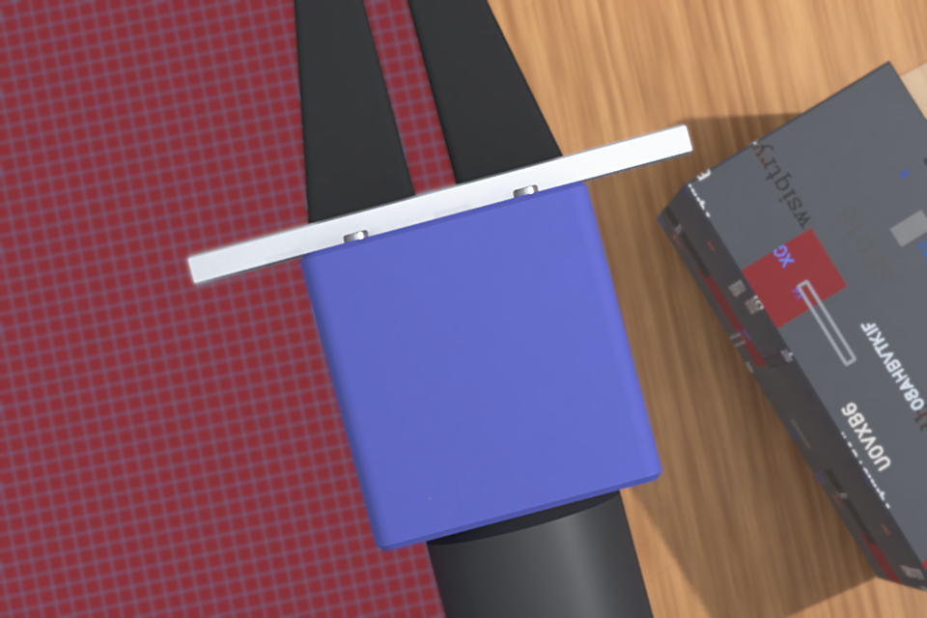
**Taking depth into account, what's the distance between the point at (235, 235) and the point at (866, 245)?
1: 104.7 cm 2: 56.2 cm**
1: 104.7 cm

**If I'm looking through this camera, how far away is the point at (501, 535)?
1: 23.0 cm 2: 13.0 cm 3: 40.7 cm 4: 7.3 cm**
3: 40.7 cm

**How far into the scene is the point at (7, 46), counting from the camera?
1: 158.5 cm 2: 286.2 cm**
1: 158.5 cm

